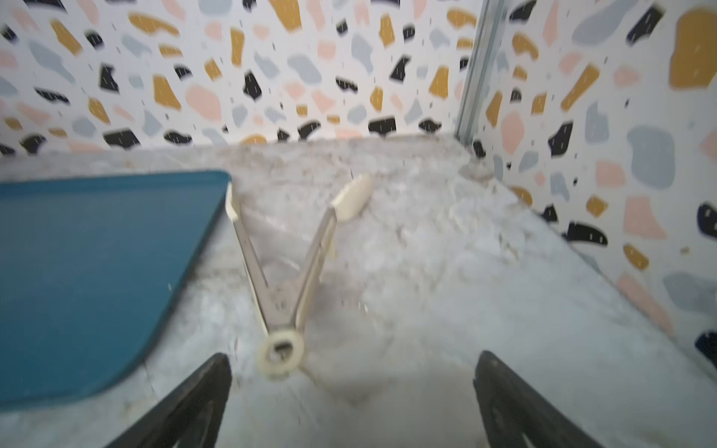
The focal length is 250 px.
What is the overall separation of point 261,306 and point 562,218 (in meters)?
0.38

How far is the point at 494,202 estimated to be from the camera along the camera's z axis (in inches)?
12.21

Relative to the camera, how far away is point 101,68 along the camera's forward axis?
16.14 inches

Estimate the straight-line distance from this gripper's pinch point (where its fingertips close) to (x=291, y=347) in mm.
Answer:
45

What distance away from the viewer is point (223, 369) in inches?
3.53

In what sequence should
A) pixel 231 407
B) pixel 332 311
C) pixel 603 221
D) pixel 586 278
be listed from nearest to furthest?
pixel 231 407, pixel 332 311, pixel 586 278, pixel 603 221

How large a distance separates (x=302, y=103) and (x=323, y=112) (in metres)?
0.04

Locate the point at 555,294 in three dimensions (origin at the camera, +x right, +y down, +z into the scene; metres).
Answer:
(0.169, 0.057, 0.210)

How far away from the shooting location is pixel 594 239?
0.971 ft

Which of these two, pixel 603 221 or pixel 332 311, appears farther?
pixel 603 221

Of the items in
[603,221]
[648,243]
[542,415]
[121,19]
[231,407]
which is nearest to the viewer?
[542,415]

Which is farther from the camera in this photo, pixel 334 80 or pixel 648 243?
pixel 334 80

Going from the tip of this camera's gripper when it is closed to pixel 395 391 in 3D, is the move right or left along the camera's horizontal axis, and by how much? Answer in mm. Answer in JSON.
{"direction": "right", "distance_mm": 28}

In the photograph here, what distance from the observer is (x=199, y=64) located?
0.42 m

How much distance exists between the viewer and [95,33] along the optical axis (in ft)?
1.26

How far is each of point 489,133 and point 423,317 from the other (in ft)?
1.31

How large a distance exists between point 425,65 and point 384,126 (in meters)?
0.12

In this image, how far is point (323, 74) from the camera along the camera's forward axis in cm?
44.5

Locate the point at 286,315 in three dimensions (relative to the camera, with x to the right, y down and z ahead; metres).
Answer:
(-0.036, 0.048, 0.138)

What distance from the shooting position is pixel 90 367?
0.544ft

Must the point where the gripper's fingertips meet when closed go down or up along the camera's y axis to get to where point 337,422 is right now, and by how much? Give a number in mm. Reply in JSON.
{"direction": "down", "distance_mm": 58}

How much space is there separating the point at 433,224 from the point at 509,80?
1.002 feet

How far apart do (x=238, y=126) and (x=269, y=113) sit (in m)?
0.07

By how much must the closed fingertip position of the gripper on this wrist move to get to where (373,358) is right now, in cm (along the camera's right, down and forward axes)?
(1.5, 3.7, 7.7)

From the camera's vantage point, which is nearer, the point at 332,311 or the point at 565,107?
the point at 332,311

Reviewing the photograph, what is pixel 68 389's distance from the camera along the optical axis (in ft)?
0.51

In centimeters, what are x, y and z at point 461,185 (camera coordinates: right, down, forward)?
(14.8, -4.6, 34.1)
